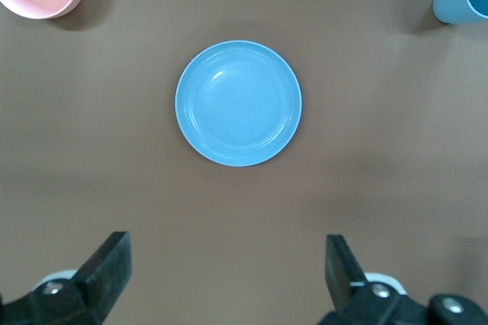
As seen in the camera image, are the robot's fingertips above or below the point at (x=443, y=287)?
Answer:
above
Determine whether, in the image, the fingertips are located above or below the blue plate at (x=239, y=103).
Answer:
below
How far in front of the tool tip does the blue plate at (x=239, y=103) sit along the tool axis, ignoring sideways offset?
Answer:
389 millimeters
